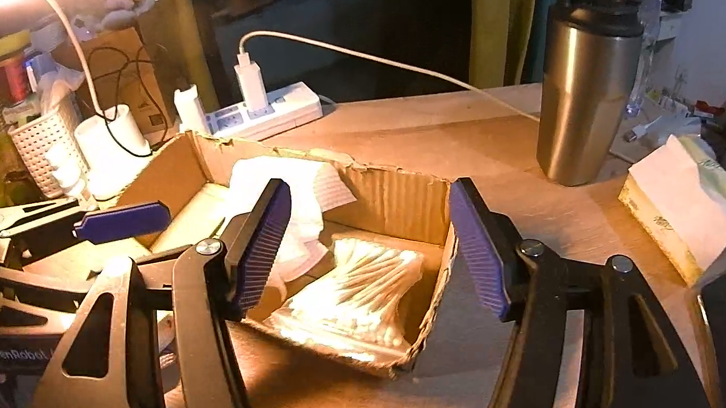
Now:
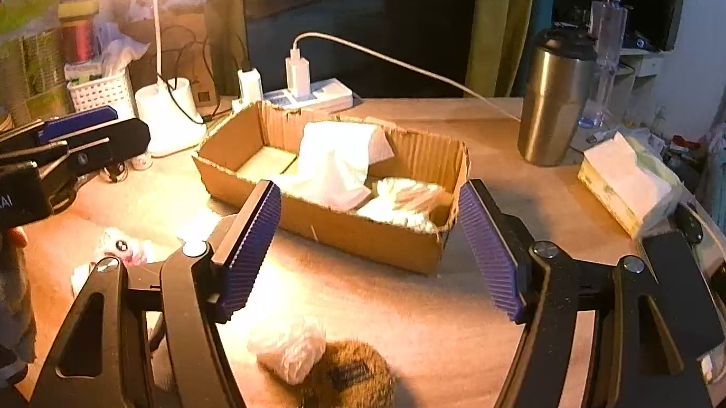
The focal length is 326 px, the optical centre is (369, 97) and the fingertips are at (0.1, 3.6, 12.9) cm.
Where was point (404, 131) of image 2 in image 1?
[363, 168]
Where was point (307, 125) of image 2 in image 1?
[237, 165]
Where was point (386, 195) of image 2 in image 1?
[341, 267]
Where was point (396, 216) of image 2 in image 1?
[341, 315]
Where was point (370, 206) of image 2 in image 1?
[316, 288]
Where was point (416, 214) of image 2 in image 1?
[373, 309]
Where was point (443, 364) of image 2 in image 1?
out of view
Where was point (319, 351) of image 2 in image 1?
out of view
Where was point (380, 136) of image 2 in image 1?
[331, 176]
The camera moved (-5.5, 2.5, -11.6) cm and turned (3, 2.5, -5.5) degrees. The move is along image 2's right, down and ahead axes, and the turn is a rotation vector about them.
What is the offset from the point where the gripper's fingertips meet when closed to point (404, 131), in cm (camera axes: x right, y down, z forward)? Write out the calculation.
Match in image 1: (363, 168)
Lens distortion: small
Without the rotation = (363, 168) rotated by (-3, -2.5, 5.5) degrees = (341, 185)
Parallax in x = 341 - 404 = -63 px
Pixels from centre = 341 - 369 = -28 px
Depth = (focal length * move right - pixels from centre * move ahead) / parallax = (326 * (-5.5) - (-28) * (-11.6)) / (-63) = (-1793 - 324.8) / (-63) = -2117.8 / (-63) = 33.6 cm
Right of the camera = (x - centre x) * depth / focal length = (404 - 369) * 33.6 / 326 = 3.6 cm
Down from the camera = (y - centre y) * depth / focal length = (131 - 97) * 33.6 / 326 = 3.5 cm
From the fingertips = (right, down, depth) - fingertips = (3.6, 3.5, 33.6) - (0.1, 3.6, 12.9) = (3.5, -0.1, 20.7) cm
If I closed now, would that point be between the fingertips? no
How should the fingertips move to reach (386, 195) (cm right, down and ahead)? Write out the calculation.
Match in image 1: (341, 267)
Lens distortion: too large to triangulate
Depth: about 29.4 cm
Right of the camera: about 1.6 cm
Down from the camera: about 9.1 cm
From the fingertips = (right, down, depth) - fingertips = (1.6, 9.1, 29.4) - (0.1, 3.6, 12.9) = (1.5, 5.5, 16.5) cm
If I closed now, would that point be between the fingertips? no
